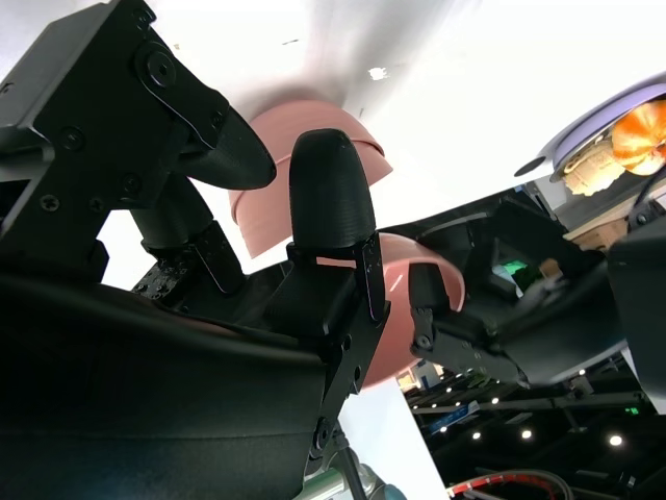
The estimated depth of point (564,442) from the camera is 464.7 cm.
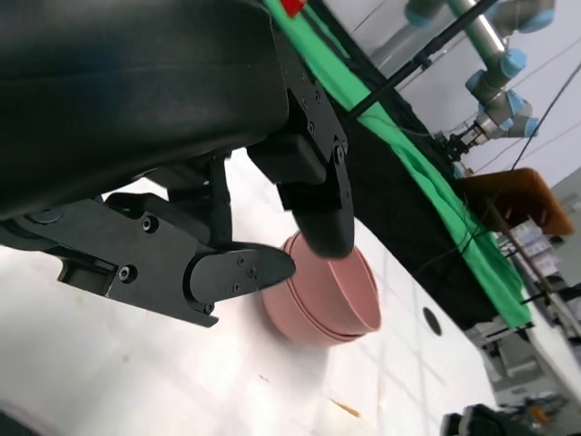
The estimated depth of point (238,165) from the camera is 47.8 cm.
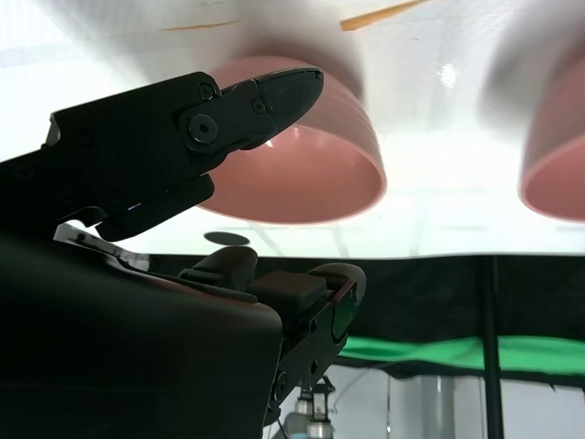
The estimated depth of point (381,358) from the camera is 80.3 cm.
